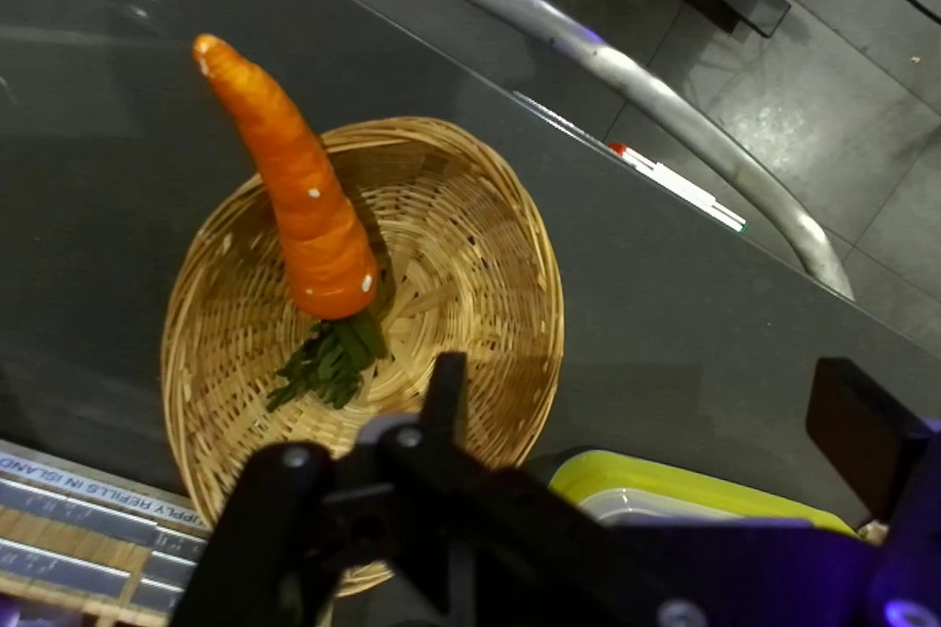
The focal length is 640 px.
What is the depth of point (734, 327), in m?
0.388
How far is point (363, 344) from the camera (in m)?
0.326
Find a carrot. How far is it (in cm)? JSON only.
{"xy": [324, 238], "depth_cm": 25.3}
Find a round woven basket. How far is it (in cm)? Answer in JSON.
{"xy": [471, 286], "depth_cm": 33.9}
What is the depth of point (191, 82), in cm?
29.7
